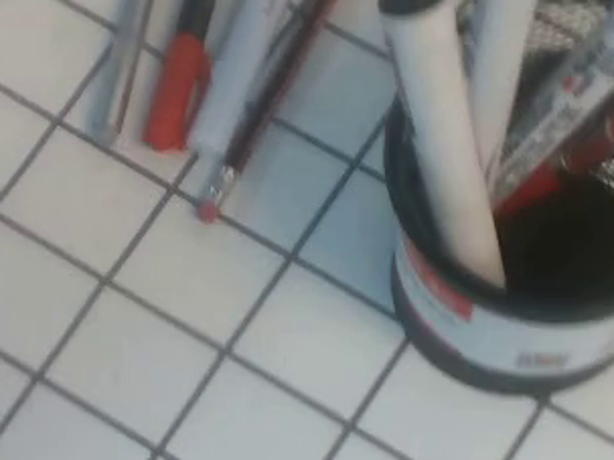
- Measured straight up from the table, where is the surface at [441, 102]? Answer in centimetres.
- 11.5 centimetres
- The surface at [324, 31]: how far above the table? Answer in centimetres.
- 0.0 centimetres
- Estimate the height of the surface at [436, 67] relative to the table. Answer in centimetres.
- 12.3 centimetres
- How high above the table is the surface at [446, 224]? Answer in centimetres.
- 8.1 centimetres
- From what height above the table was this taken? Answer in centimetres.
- 38.0 centimetres
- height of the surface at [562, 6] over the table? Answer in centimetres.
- 8.8 centimetres
